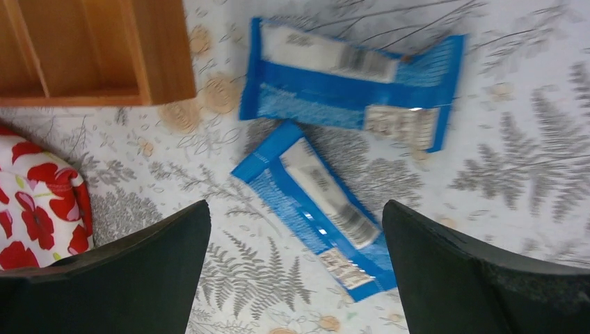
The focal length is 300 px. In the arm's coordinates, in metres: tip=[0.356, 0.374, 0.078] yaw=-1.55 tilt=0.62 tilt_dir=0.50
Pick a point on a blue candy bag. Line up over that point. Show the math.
Blue candy bag: pixel (283, 170)
Where the gripper would land: (324, 170)
Gap right in the picture ≈ -0.027 m
Gap up in the picture ≈ -0.002 m
Picture right, in the arm's axes = (cos(yaw), sin(yaw)) = (cos(-1.55), sin(-1.55)) = (0.021, -1.000)
Picture up, in the arm's axes = (-sin(yaw), cos(yaw)) = (1.000, 0.021)
Move = gap right × picture right + gap up × picture up = -0.027 × (0.021, -1.000) + (-0.002) × (1.000, 0.021) = (-0.003, 0.027) m
Target = tip + move = (0.356, 0.374) + (-0.003, 0.027) = (0.353, 0.401) m
Length of the move = √((-0.003)² + 0.027²) = 0.027 m
Lined up before moving (within 0.02 m)? 0.027 ≥ 0.02, so no
